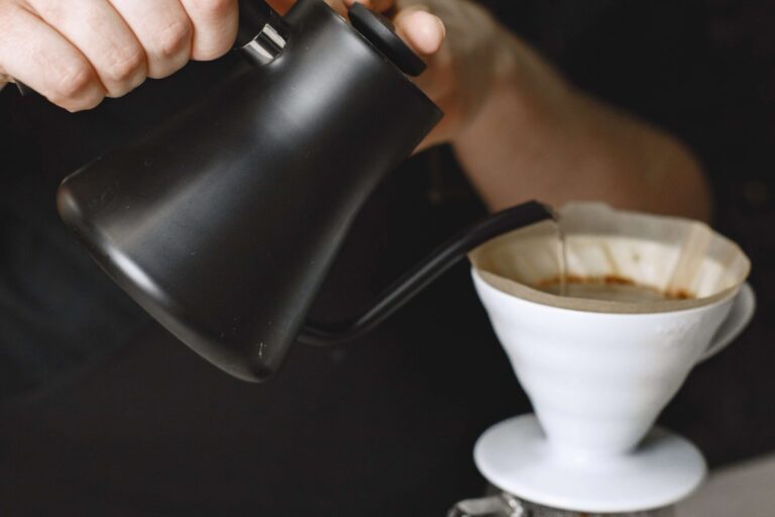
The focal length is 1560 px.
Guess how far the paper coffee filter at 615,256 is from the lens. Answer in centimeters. about 67.8 cm
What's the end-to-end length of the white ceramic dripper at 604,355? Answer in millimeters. about 123 mm
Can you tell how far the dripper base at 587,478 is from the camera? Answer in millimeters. about 635 mm
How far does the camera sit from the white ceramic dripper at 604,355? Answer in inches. about 23.7 in
